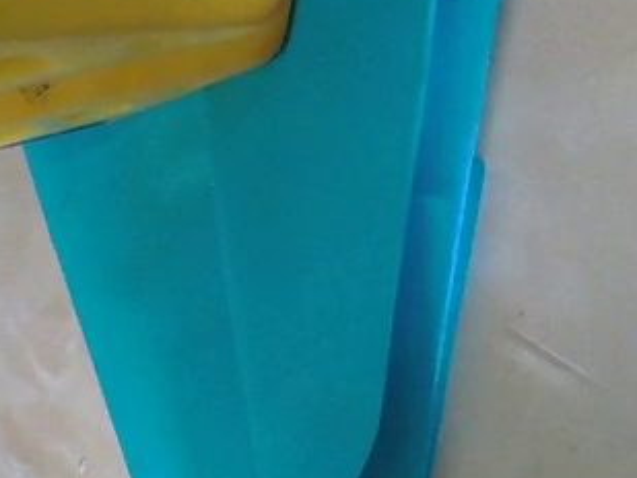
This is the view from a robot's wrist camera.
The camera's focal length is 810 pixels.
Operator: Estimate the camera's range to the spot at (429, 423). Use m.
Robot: 0.087
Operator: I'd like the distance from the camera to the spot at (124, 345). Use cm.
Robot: 12.4
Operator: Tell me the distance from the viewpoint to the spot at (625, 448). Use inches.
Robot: 3.0
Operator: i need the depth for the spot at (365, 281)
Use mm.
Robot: 93
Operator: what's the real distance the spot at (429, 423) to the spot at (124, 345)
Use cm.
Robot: 5.6
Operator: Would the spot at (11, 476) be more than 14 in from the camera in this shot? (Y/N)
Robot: N
